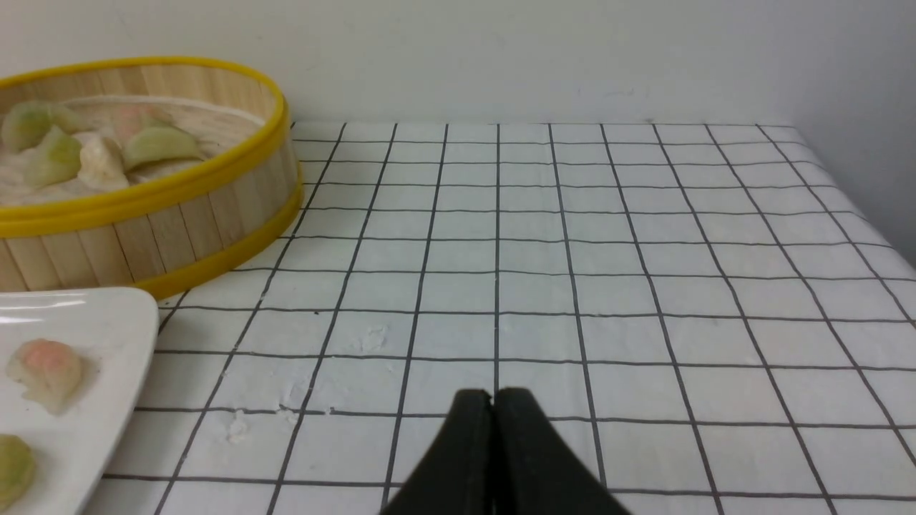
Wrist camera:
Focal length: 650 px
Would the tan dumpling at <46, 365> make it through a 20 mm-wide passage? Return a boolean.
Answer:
false
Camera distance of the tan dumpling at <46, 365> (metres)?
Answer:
0.31
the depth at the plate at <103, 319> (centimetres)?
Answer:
34
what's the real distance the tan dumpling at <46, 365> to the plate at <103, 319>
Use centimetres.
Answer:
4
